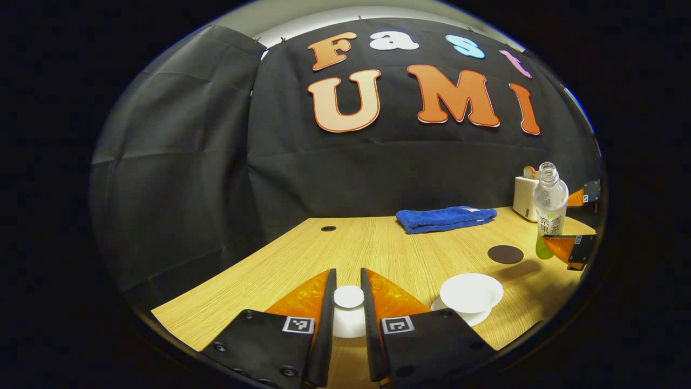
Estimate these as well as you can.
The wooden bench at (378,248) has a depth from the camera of 44.0 cm.
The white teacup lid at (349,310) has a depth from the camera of 8.8 cm.
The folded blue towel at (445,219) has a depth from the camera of 50.5 cm.
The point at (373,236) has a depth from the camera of 53.4 cm.
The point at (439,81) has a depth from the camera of 46.9 cm.
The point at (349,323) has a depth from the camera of 7.5 cm.
